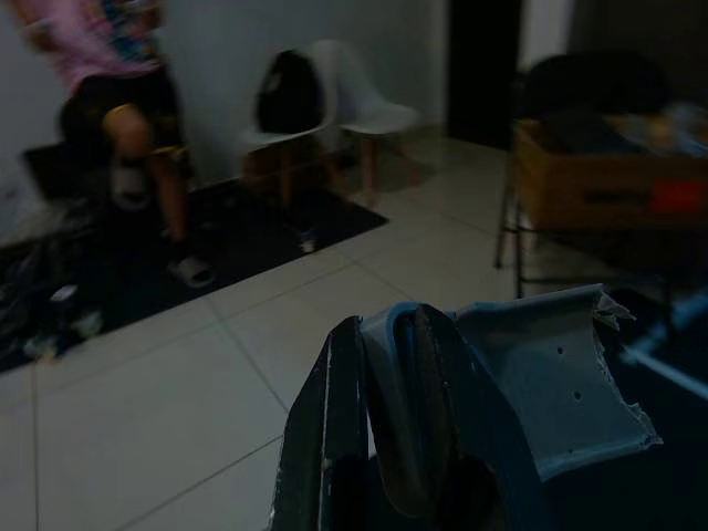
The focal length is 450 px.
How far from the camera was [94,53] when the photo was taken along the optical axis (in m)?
1.314

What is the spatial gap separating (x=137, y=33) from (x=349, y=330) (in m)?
1.595

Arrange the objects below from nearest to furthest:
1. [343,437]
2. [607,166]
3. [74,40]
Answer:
[343,437], [607,166], [74,40]

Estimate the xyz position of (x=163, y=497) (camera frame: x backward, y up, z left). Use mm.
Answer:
(-969, -518, 413)

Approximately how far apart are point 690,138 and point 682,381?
0.580 m

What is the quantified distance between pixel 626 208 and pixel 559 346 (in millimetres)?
1023

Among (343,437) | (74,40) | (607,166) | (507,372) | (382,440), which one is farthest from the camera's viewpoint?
(74,40)

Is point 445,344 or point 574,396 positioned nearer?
point 445,344

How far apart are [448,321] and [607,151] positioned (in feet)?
3.724

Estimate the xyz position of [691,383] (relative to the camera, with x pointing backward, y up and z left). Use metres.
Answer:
(-1.092, -0.305, -0.820)

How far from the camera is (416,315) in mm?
98

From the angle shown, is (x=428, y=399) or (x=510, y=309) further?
(x=510, y=309)

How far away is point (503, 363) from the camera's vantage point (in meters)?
0.120

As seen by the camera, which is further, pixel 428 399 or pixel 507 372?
pixel 507 372

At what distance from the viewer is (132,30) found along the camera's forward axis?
1355 millimetres

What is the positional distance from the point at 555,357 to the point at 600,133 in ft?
3.766

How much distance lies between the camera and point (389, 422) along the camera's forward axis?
0.087 m

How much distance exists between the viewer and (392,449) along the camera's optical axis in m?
0.088

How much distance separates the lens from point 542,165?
0.973 meters

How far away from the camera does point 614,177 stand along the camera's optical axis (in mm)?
951

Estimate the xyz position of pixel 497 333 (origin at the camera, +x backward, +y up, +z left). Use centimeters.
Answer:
(-12.2, -2.0, -3.9)

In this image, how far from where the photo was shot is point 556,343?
125 mm

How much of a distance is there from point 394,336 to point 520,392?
0.151 ft
